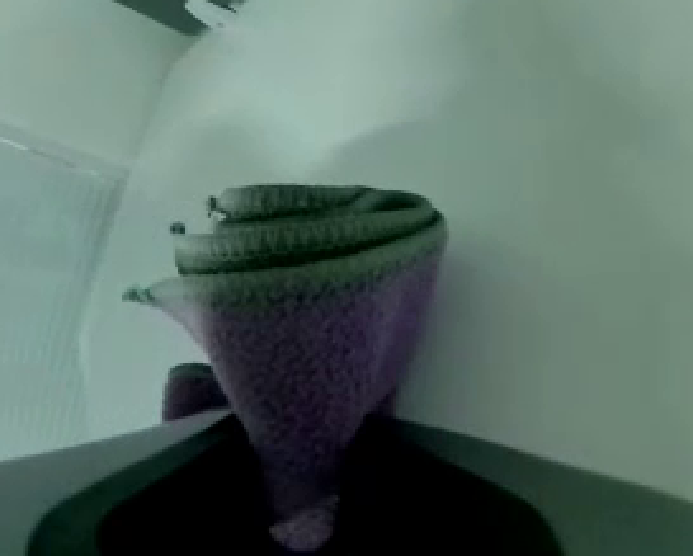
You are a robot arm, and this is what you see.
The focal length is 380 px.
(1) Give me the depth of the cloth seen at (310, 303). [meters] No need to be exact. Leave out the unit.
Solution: 0.08
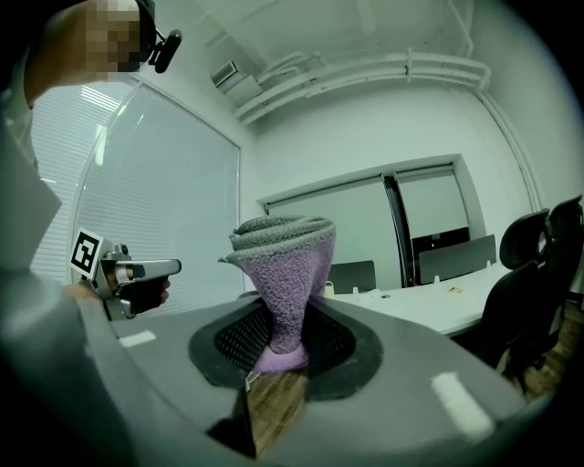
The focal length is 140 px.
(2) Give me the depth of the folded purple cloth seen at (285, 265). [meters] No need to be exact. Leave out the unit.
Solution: 0.08
